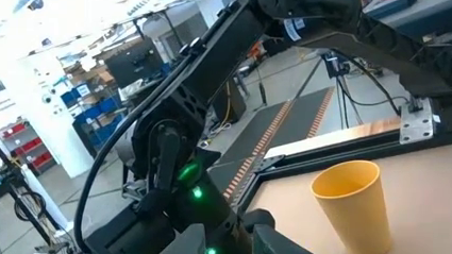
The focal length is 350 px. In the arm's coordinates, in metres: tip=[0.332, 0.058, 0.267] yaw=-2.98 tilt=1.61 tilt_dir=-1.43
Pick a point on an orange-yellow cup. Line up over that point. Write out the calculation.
Orange-yellow cup: pixel (356, 216)
Going straight down, the gripper lands: below the picture
Offset right in the picture ≈ 0.116 m
Offset up in the picture ≈ 0.276 m
Picture right, in the arm's axes = (cos(yaw), sin(yaw)) = (cos(-2.98), sin(-2.98)) = (-0.987, -0.161)
Picture up, in the arm's axes = (-sin(yaw), cos(yaw)) = (0.161, -0.987)
Move = offset right * picture right + offset up * picture up = 0.116 * (-0.987, -0.161) + 0.276 * (0.161, -0.987) = (-0.070, -0.291) m
Target = tip + move = (0.332, 0.058) + (-0.070, -0.291) = (0.262, -0.233) m
Distance to move = sqrt((-0.070)^2 + (-0.291)^2) = 0.299 m
Already lined up (within 0.02 m)? 0.299 >= 0.02, so no
